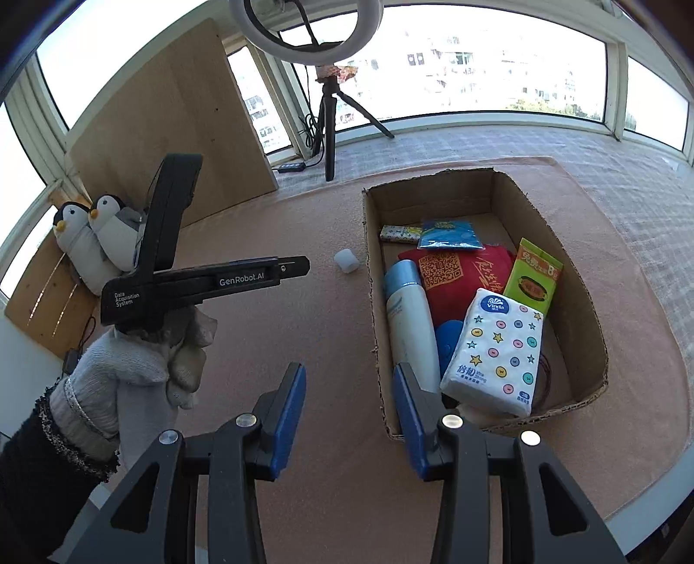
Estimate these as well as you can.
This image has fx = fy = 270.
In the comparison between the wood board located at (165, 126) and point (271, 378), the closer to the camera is point (271, 378).
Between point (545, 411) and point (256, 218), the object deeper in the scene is point (256, 218).
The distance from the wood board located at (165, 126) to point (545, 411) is 28.8 inches.
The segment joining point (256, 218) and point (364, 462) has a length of 16.6 inches.
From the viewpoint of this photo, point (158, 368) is 5.6 inches away.
